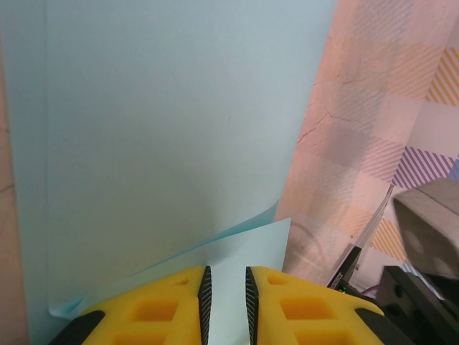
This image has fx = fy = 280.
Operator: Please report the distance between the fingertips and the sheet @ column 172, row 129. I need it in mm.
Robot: 55 millimetres
